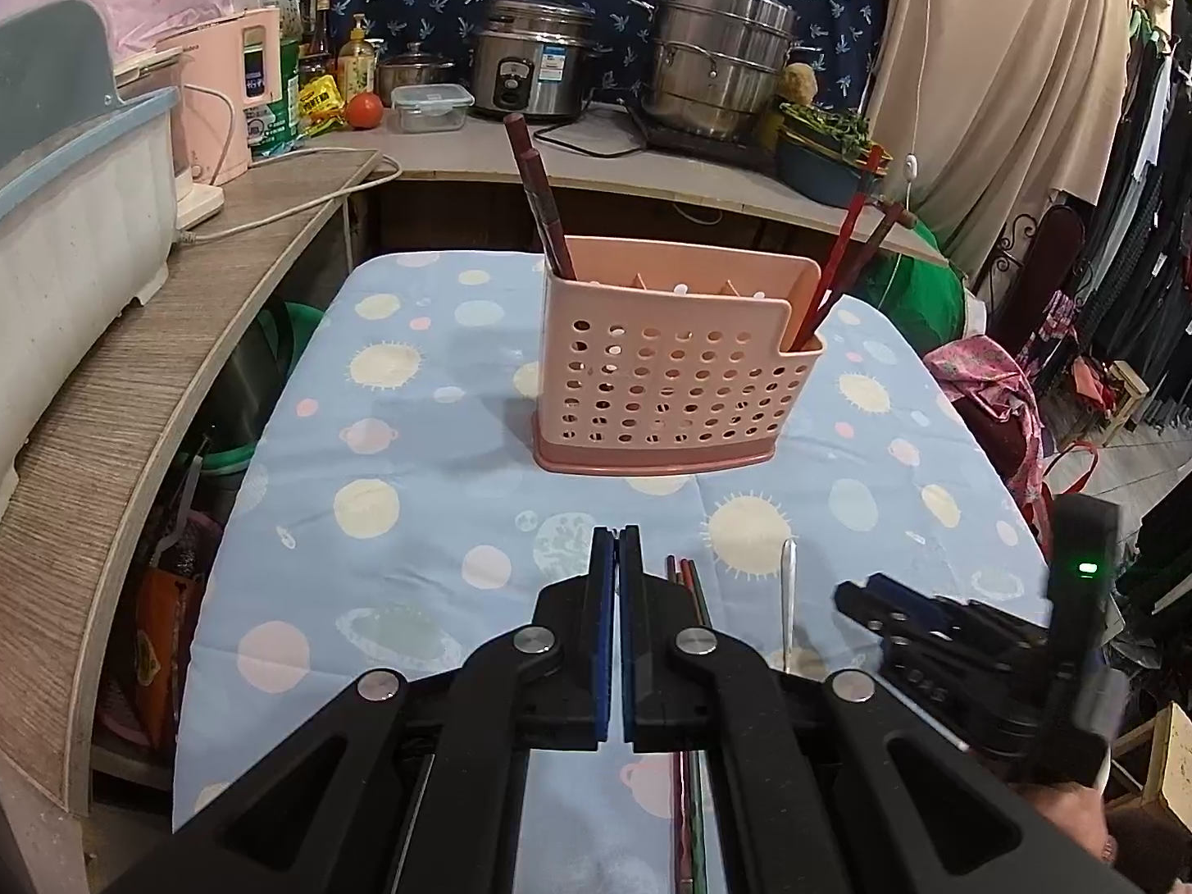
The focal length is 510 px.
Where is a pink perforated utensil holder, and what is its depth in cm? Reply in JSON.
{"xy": [672, 368], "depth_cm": 29.4}
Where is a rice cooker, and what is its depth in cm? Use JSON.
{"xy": [532, 69], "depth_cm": 78.2}
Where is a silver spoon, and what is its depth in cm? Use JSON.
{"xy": [788, 599], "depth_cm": 29.4}
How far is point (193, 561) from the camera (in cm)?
40.1
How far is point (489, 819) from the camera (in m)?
0.042
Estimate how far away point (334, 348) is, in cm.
39.4
